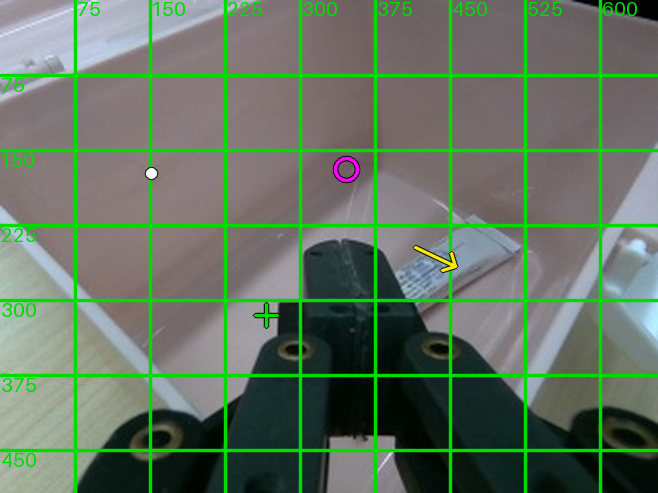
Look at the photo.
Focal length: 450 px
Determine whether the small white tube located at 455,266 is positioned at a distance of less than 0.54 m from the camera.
yes
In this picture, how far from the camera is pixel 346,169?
That's 0.307 m.
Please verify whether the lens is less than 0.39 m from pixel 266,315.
yes
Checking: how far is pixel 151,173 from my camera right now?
The camera is 0.193 m from pixel 151,173.
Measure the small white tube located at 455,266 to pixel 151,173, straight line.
Just about 0.167 m.
